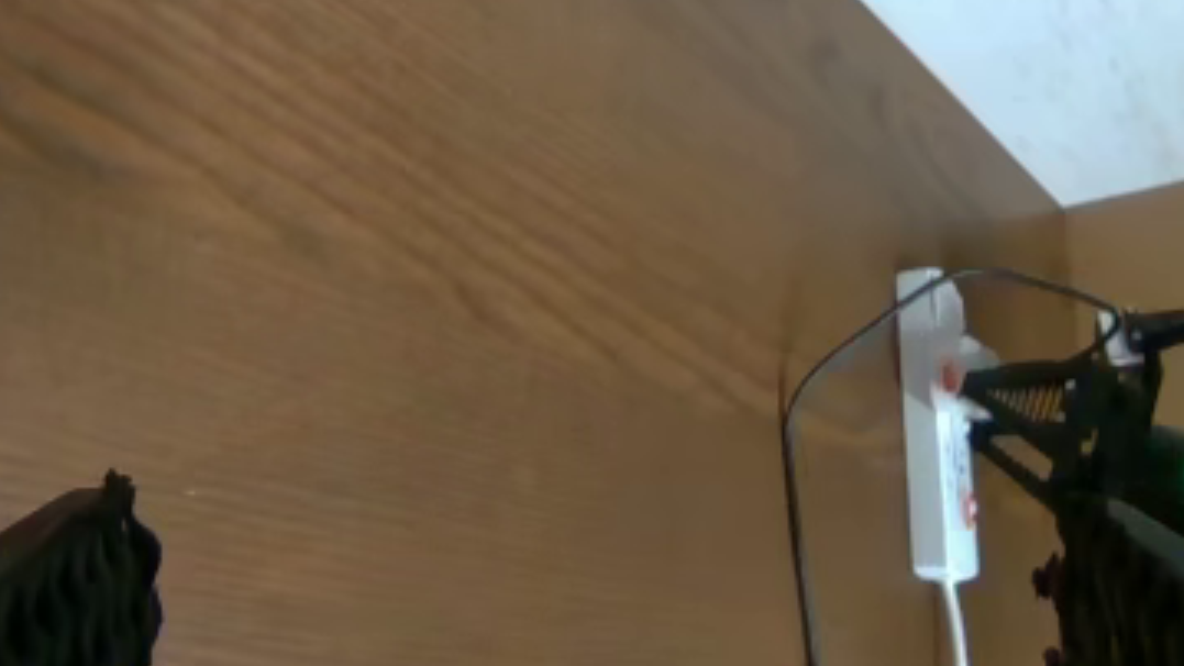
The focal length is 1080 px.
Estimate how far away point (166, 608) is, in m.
0.305
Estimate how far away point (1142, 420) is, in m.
0.639
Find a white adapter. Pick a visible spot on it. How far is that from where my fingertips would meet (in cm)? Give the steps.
Where the fingertips would meet: at (613, 556), depth ≈ 9.5 cm
White adapter: at (941, 354), depth ≈ 72.7 cm
Forward = object depth - fingertip depth = 72.7 - 9.5 = 63.2 cm
Right of the fingertips ≈ 21.6 cm
Down from the fingertips ≈ 8.6 cm
Distance = √(forward² + right² + down²) = √(63.2² + 21.6² + 8.6²) = 67.3 cm
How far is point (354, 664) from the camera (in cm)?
35.0
